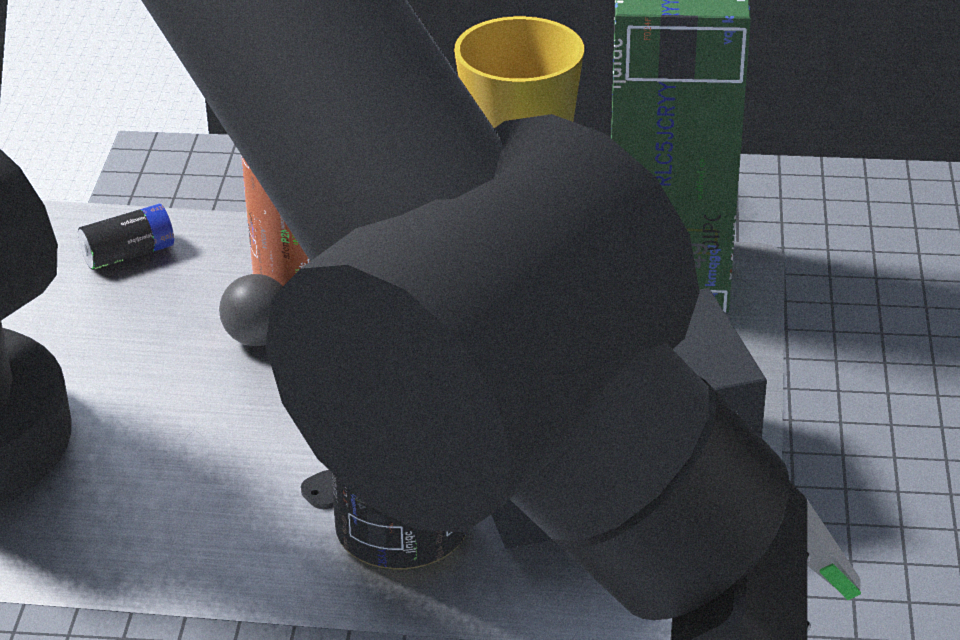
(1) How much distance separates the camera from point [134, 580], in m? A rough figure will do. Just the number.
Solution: 1.02
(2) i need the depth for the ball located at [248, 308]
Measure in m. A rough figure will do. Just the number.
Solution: 1.14
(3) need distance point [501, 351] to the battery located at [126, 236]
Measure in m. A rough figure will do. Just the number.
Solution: 0.64
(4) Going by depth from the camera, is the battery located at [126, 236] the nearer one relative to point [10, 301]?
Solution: No.
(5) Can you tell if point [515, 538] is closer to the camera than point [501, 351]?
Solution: No.
